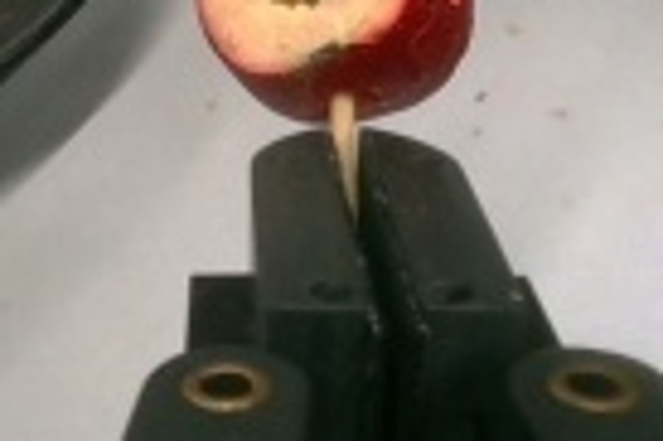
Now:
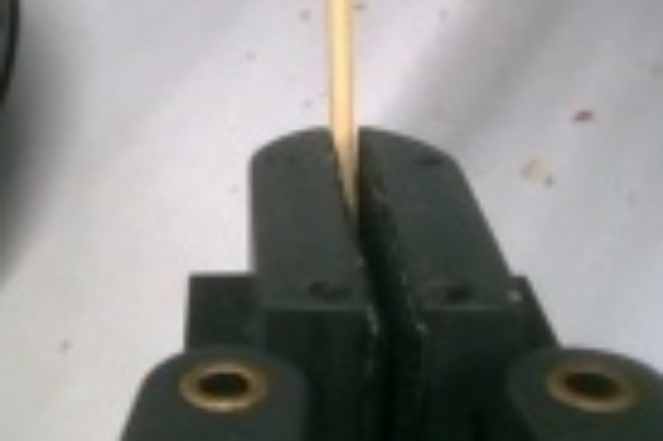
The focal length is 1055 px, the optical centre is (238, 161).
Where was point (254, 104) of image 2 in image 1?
out of view
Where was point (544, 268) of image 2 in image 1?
out of view
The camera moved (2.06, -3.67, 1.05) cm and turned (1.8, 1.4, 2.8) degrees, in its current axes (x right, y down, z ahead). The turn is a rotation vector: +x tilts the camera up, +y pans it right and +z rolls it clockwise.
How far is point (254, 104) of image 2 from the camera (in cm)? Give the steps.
In image 1: out of view, so can't triangulate
Depth ≈ 22.6 cm
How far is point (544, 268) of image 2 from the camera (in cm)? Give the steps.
In image 1: out of view, so can't triangulate
Depth ≈ 20.2 cm
